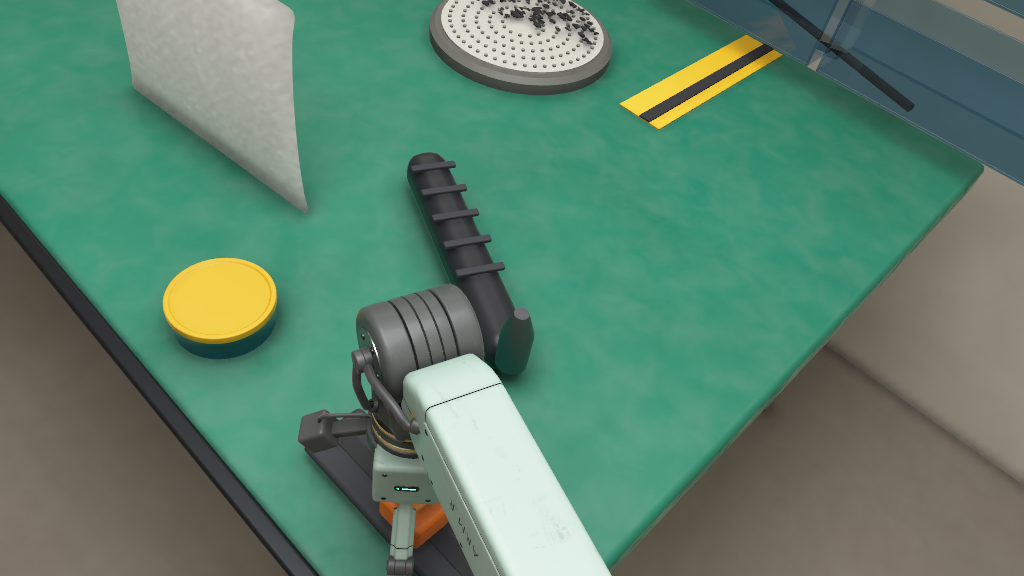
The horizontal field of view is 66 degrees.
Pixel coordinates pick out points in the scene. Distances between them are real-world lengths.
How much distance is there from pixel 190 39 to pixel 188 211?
0.667 feet

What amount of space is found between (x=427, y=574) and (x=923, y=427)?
1.56 meters

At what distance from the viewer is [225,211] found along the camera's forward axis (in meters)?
0.97

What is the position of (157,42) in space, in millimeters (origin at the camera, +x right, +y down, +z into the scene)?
(-441, -306, 978)

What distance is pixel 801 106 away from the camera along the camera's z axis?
4.334ft

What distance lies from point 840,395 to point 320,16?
1429 millimetres

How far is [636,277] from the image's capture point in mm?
996

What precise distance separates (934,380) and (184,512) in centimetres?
163.4

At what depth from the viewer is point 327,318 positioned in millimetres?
885

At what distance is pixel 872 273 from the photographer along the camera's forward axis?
1063 millimetres

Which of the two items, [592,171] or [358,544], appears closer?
[358,544]

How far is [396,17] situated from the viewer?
133.2cm

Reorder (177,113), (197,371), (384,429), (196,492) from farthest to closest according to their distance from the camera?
(196,492), (177,113), (197,371), (384,429)

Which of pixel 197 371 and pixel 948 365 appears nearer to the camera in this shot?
pixel 197 371

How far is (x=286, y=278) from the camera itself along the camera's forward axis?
915 millimetres

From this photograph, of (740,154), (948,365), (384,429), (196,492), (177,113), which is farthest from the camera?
(948,365)

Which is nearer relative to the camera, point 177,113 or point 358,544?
point 358,544

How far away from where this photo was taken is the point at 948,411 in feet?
5.97

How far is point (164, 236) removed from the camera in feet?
3.06

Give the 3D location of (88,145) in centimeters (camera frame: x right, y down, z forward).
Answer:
(-54.9, -18.5, 101.9)

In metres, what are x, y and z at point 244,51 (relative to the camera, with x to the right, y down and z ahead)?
(-0.295, -0.261, 0.866)

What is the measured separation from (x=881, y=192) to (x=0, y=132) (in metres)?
1.23

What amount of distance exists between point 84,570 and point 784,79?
4.906 feet
